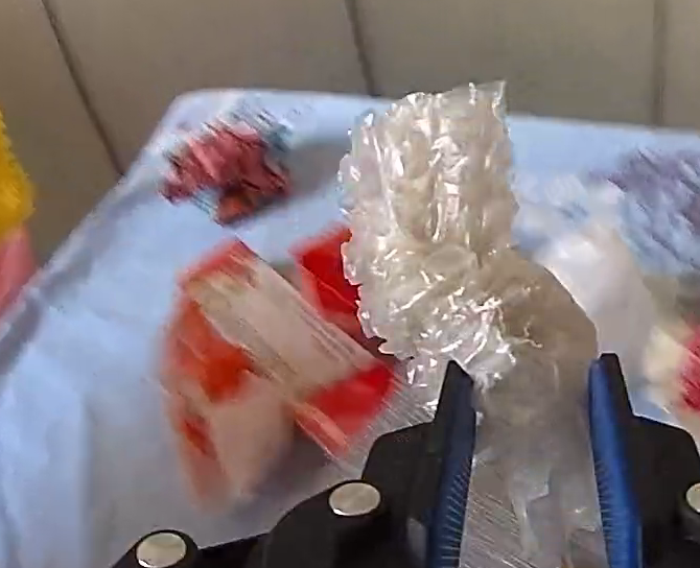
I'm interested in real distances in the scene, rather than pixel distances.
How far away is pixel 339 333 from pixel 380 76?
0.617m

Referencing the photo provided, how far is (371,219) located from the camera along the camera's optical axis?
0.138m

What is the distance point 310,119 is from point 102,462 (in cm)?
24.8

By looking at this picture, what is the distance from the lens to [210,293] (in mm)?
301

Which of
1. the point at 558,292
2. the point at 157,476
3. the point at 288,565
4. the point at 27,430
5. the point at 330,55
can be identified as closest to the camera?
the point at 288,565

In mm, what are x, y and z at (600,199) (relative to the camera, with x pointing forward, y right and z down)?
(304, 125, -42)

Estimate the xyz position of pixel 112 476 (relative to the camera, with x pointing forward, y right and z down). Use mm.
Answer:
(274, -113, 88)

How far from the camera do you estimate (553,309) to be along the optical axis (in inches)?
4.83

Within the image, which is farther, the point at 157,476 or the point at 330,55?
the point at 330,55

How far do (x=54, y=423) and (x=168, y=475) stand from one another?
0.272ft

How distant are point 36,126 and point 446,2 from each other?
24.25 inches

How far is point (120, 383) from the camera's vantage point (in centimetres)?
31.1

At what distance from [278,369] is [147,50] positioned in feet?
2.175

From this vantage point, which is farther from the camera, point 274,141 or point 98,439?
point 274,141

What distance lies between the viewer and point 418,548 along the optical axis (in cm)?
7.9

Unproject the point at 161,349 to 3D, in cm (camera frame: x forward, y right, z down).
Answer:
(31.8, -9.8, 3.4)

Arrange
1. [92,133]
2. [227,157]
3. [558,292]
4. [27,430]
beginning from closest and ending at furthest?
[558,292]
[27,430]
[227,157]
[92,133]

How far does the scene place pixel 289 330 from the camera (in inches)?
10.73

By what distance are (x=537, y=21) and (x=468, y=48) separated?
9.6 cm

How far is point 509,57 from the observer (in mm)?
781

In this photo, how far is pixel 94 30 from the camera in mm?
758

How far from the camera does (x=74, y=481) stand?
276mm

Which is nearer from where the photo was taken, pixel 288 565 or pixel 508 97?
pixel 288 565
